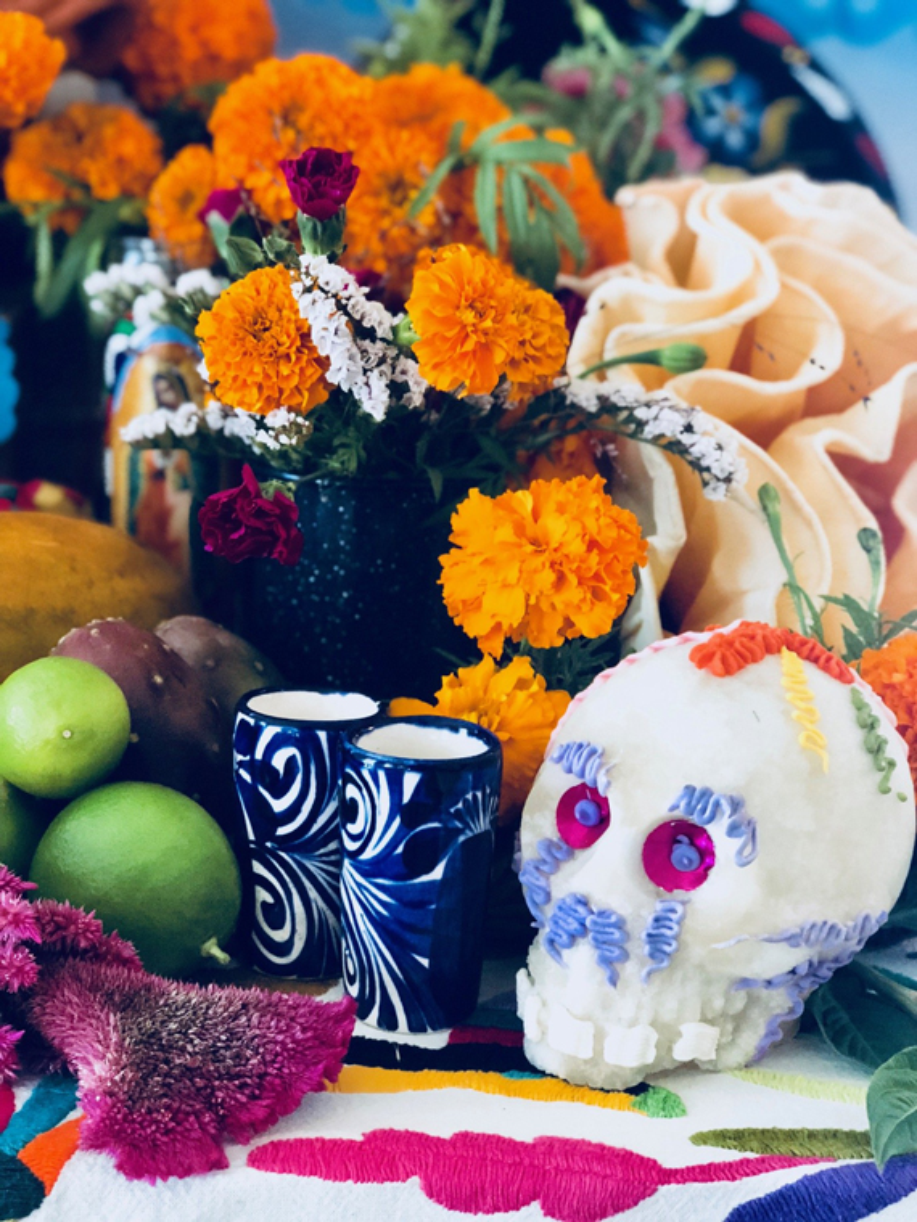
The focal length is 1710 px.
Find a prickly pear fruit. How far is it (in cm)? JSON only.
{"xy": [160, 711], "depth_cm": 47.4}
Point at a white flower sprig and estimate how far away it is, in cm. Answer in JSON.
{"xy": [222, 431], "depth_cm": 53.4}
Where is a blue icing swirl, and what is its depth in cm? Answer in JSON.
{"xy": [716, 809], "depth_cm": 39.9}
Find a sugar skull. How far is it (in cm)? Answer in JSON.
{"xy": [705, 851], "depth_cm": 40.7}
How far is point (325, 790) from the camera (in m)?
0.44
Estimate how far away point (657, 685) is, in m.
0.42
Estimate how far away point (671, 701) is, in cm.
41.7
